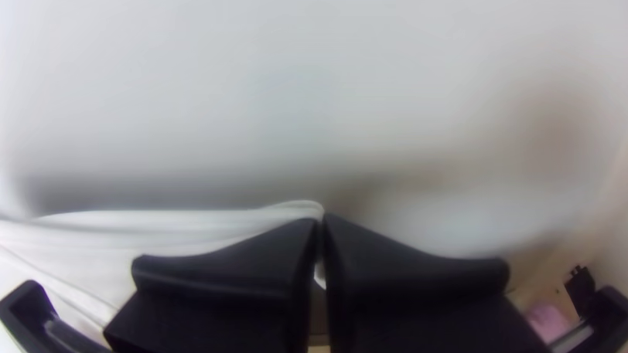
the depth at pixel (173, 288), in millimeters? 38 mm
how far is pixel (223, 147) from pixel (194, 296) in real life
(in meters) 0.112 m
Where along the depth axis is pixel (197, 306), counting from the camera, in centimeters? 3.9 cm
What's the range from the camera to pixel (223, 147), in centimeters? 14.0 cm
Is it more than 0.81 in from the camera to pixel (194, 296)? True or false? true
